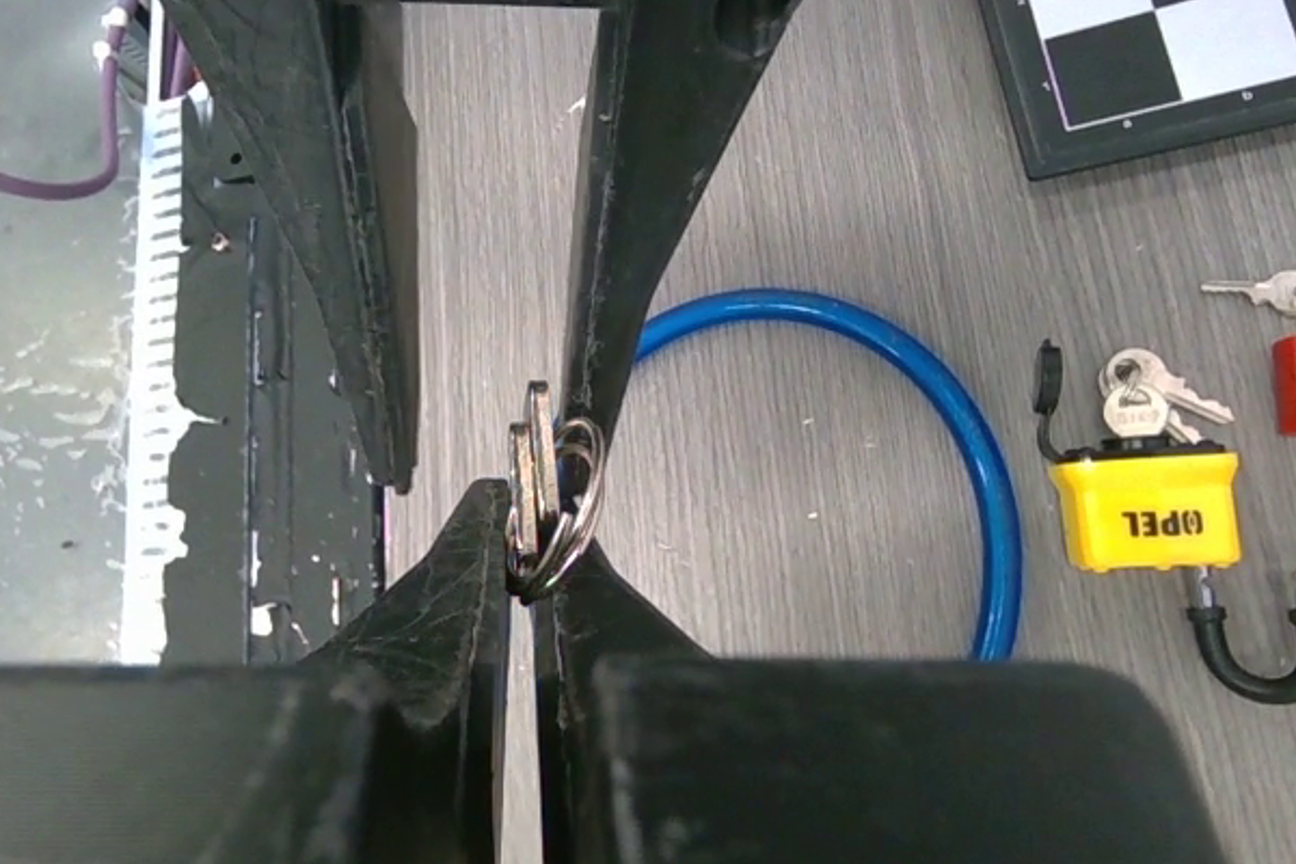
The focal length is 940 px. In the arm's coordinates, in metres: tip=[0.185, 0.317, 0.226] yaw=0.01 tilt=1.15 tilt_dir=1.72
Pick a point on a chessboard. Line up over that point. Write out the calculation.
Chessboard: at (1208, 11)
Where the gripper would land: (698, 583)
Offset right in the picture ≈ 0.184 m
Offset up in the picture ≈ 0.185 m
Picture right, in the arm's axes = (cos(yaw), sin(yaw)) = (cos(0.01), sin(0.01)) = (1.000, 0.010)
Picture up, in the arm's axes = (-sin(yaw), cos(yaw)) = (-0.010, 1.000)
Move = offset right × picture right + offset up × picture up = 0.184 × (1.000, 0.010) + 0.185 × (-0.010, 1.000) = (0.182, 0.187) m
Target = tip + move = (0.185, 0.317) + (0.182, 0.187) = (0.367, 0.504) m
Length of the move = √(0.182² + 0.187²) = 0.261 m
Lined up before moving (within 0.02 m)? 0.261 ≥ 0.02, so no
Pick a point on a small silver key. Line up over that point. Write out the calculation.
Small silver key: at (1139, 411)
Where the gripper would land: (698, 583)
Offset right in the picture ≈ 0.148 m
Offset up in the picture ≈ 0.051 m
Picture right, in the arm's axes = (cos(yaw), sin(yaw)) = (cos(0.01), sin(0.01)) = (1.000, 0.010)
Picture up, in the arm's axes = (-sin(yaw), cos(yaw)) = (-0.010, 1.000)
Move = offset right × picture right + offset up × picture up = 0.148 × (1.000, 0.010) + 0.051 × (-0.010, 1.000) = (0.147, 0.052) m
Target = tip + move = (0.185, 0.317) + (0.147, 0.052) = (0.332, 0.369) m
Length of the move = √(0.147² + 0.052²) = 0.156 m
Lined up before moving (within 0.02 m)? 0.156 ≥ 0.02, so no
